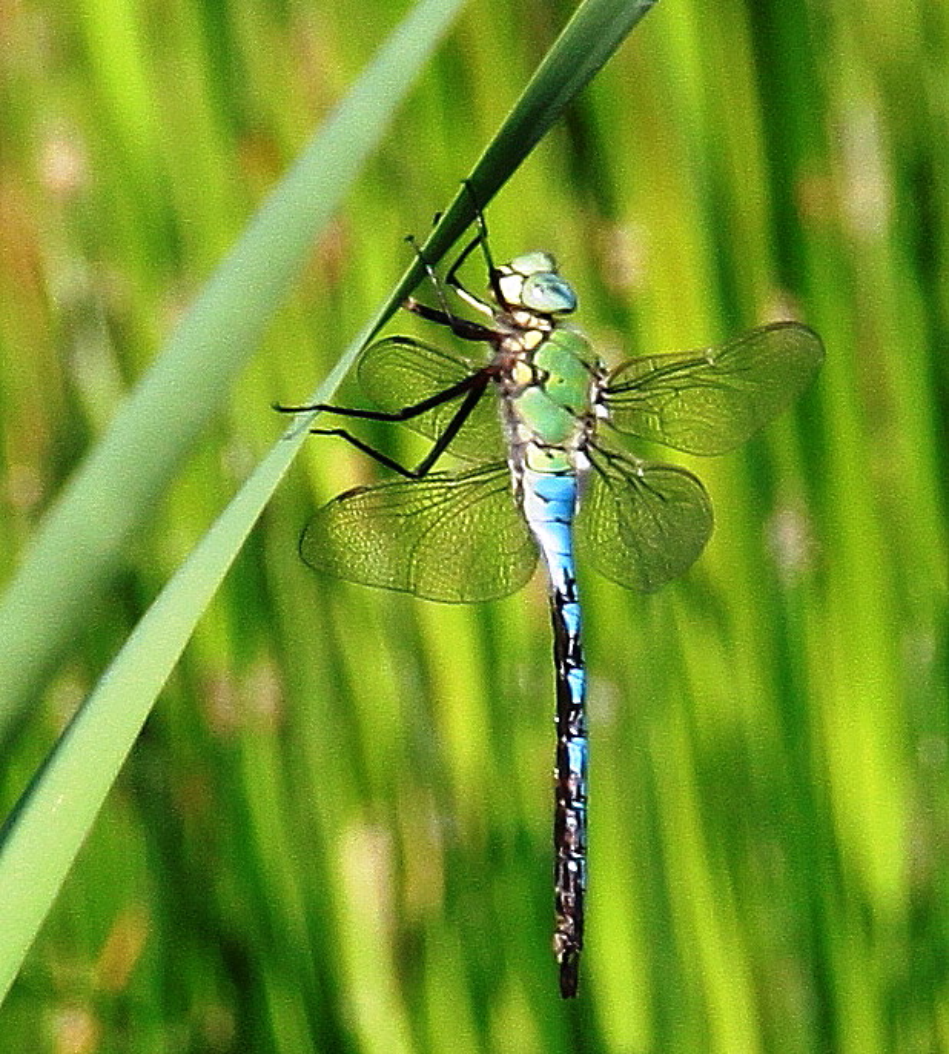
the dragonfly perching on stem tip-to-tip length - 7.4 cm
